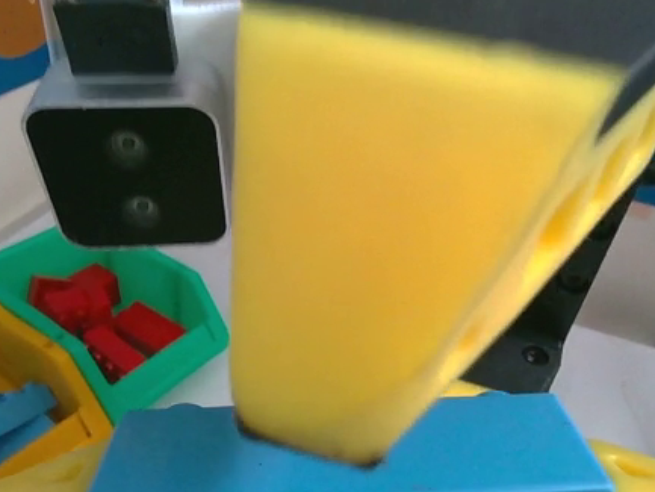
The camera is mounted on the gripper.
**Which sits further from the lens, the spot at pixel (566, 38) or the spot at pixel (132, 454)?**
The spot at pixel (132, 454)

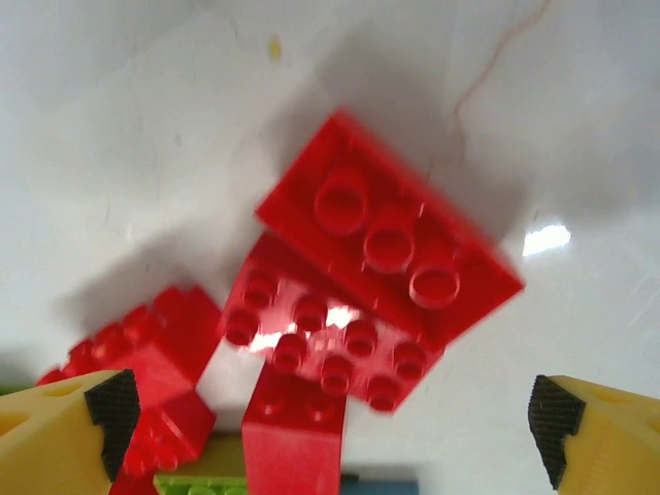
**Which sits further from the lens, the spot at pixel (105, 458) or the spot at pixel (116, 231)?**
The spot at pixel (116, 231)

